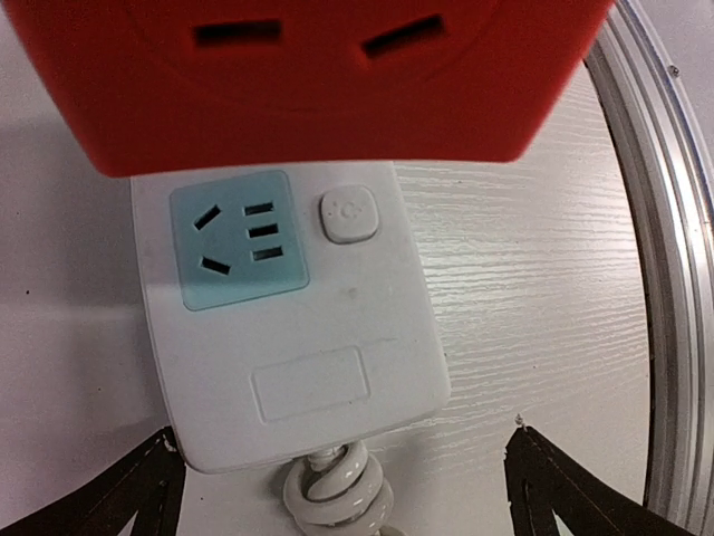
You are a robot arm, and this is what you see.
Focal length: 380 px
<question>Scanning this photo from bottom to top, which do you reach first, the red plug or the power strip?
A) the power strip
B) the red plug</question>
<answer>A)</answer>
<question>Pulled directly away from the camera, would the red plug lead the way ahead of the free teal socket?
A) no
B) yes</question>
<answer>A)</answer>
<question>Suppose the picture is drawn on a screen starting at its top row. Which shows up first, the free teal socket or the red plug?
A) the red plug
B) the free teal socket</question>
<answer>A)</answer>
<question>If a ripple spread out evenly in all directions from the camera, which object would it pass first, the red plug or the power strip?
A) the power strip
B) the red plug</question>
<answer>B)</answer>
